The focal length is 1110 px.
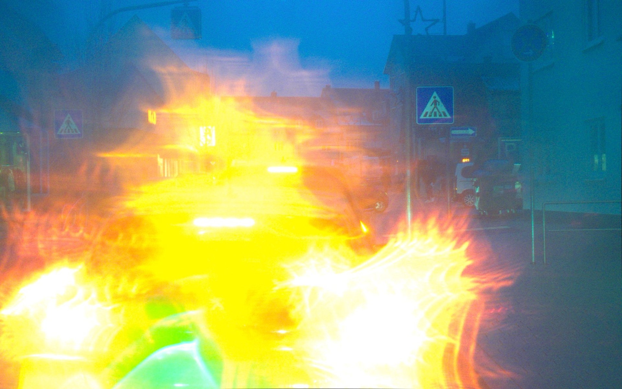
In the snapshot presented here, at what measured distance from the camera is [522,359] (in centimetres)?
888

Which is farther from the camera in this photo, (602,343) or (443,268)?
(443,268)

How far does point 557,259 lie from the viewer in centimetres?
1710

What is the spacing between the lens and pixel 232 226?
15.5 ft

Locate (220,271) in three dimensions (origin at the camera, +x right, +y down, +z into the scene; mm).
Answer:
(-366, 329, 4569)

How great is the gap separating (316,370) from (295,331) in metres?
0.18

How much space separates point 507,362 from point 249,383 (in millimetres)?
5015

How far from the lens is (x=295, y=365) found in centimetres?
426

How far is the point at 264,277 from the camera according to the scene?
467cm

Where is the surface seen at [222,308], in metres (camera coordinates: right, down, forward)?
(-0.34, 0.45, 4.30)

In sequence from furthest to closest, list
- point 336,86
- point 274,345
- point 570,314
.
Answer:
point 336,86 → point 570,314 → point 274,345

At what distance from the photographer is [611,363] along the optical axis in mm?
8564

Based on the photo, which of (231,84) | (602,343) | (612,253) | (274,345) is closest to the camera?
(274,345)

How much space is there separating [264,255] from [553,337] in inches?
226

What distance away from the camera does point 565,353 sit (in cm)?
899

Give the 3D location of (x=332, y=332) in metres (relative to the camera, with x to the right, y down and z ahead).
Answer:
(0.09, 0.55, 4.34)

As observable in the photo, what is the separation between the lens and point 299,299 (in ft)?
14.3

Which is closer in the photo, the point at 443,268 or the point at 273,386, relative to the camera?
the point at 273,386

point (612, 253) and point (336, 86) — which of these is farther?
point (336, 86)

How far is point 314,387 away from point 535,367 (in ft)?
15.2

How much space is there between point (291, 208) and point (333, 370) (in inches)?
39.5

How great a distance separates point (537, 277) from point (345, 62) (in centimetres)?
837

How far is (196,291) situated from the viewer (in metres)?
4.33
